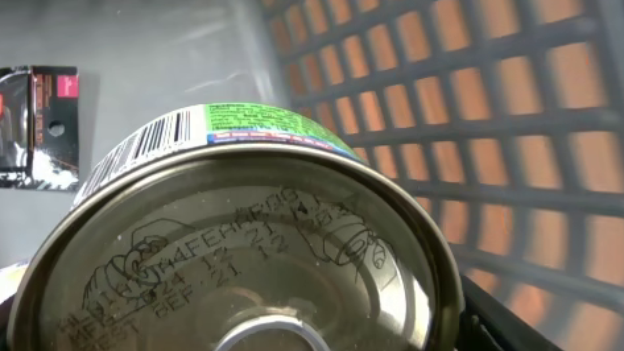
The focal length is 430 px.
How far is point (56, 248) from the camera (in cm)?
6.4
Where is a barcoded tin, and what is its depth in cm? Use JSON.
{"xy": [240, 256], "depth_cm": 7.0}
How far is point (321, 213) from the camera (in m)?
0.070
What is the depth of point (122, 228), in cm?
6.7
